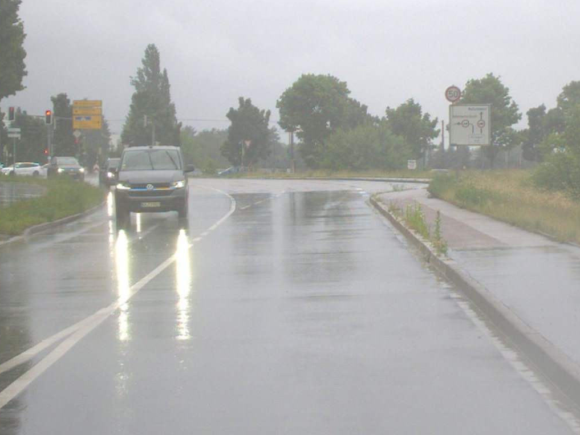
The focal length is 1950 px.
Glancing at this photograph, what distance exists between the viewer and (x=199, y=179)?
51915mm

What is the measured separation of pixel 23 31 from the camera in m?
71.8

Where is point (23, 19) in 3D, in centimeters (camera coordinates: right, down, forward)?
(-974, -721, 7150)

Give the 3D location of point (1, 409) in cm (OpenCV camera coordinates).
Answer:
(-174, 115, 1189)

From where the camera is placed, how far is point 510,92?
2791 inches

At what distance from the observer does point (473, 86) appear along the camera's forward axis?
2804 inches

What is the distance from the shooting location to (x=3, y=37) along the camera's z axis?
233 feet

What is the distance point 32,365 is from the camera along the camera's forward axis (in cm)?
1431

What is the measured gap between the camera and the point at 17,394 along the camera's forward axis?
1253 centimetres

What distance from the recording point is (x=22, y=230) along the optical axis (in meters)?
42.0

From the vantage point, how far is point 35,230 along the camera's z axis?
4169 centimetres

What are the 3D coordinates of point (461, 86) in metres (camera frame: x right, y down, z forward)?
(6.22, -4.75, 70.88)
